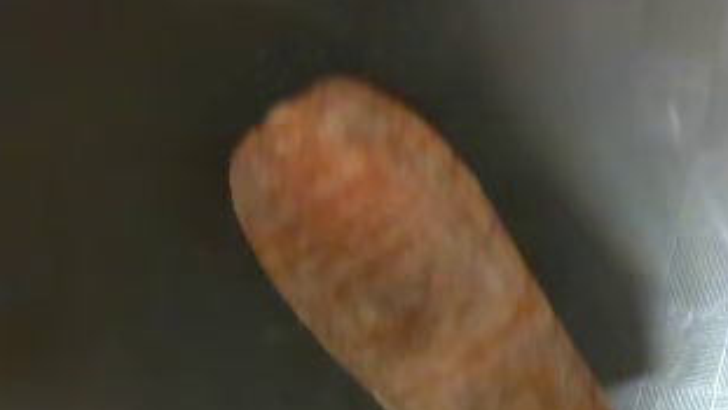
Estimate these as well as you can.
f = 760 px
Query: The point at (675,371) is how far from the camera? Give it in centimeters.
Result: 11.1
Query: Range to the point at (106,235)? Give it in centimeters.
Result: 10.8
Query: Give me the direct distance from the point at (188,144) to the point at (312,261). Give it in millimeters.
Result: 33
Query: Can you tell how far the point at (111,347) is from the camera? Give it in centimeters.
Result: 11.1
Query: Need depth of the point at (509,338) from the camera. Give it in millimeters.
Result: 85
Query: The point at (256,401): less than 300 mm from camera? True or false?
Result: True.
